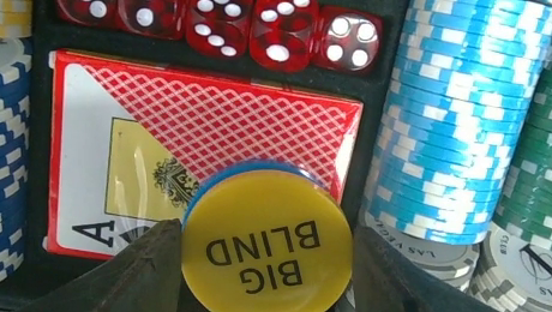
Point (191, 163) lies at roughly 6 in from the camera.
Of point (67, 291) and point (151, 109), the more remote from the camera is point (151, 109).
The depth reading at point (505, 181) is 6 in.
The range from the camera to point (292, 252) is 6 in.
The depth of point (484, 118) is 5 in.
